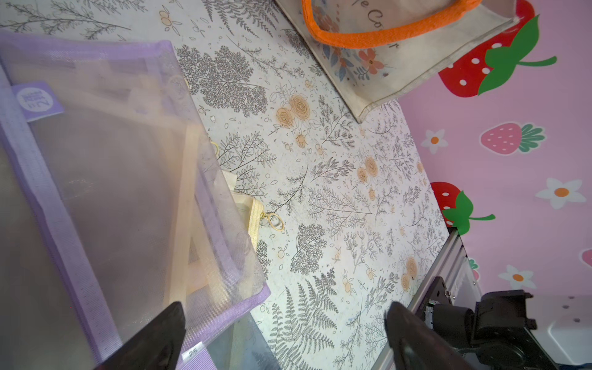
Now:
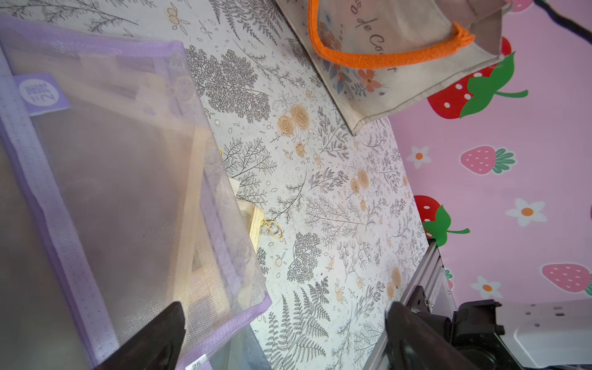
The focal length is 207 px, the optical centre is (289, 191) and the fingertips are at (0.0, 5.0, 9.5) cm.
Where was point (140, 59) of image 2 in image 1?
[132, 62]
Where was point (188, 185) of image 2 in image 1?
[181, 181]
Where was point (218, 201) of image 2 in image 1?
[215, 196]
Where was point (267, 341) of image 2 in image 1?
[271, 331]
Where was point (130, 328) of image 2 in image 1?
[131, 324]
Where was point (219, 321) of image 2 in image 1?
[217, 310]
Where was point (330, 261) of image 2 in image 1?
[337, 252]
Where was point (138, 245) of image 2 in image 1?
[135, 241]
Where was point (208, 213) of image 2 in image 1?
[204, 208]
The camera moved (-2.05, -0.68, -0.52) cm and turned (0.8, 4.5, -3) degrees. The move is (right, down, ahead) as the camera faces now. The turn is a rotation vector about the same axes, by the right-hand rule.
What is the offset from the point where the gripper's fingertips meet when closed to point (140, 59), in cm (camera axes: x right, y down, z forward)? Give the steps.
In image 1: (132, 62)
Lens distortion: small
Without the rotation = (132, 62) rotated by (-0.8, -4.5, 3) degrees = (114, 49)
Disparity in x = 114 - 140 = -26 px
Pixels from centre = 114 - 289 = -175 px
Depth = (focal length * move right - pixels from centre * move ahead) / disparity = (207 * (-2.05) - (-175) * (-0.52)) / (-26) = (-424.35 - 91) / (-26) = -515.35 / (-26) = 19.8 cm
Right of the camera: about -14.2 cm
Down from the camera: about -11.9 cm
Offset = (right, down, depth) - fingertips = (-14.2, -11.9, 19.8) - (0.0, 5.0, 9.5) = (-14.2, -16.9, 10.3) cm
Would the fingertips close on that exact spot? no
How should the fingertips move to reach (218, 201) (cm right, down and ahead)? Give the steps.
In image 1: (215, 196)
Lens distortion: small
Without the rotation = (215, 196) rotated by (-0.8, -4.5, 3) degrees = (196, 195)
Disparity in x = 196 - 218 = -22 px
Pixels from centre = 196 - 289 = -93 px
Depth = (focal length * move right - pixels from centre * move ahead) / disparity = (207 * (-2.05) - (-93) * (-0.52)) / (-22) = (-424.35 - 48.36) / (-22) = -472.71 / (-22) = 21.5 cm
Right of the camera = (x - centre x) * depth / focal length = (218 - 289) * 21.5 / 207 = -7.4 cm
Down from the camera = (y - centre y) * depth / focal length = (201 - 191) * 21.5 / 207 = 1.0 cm
Offset = (right, down, depth) - fingertips = (-7.4, 1.0, 21.5) - (0.0, 5.0, 9.5) = (-7.4, -4.0, 12.0) cm
Would the fingertips close on that exact spot? no
